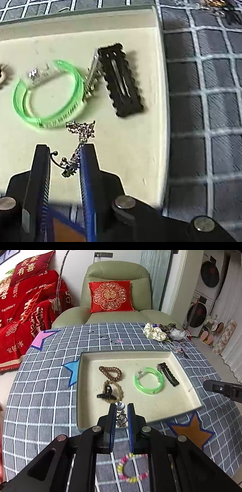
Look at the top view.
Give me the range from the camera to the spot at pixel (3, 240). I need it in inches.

2.6 inches

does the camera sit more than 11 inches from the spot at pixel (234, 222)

no

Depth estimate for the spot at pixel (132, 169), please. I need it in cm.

23.1 centimetres

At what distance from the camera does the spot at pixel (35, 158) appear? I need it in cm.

10.5 centimetres

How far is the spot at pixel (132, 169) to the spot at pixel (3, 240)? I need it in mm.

171 millimetres

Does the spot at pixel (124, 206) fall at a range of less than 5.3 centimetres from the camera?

no

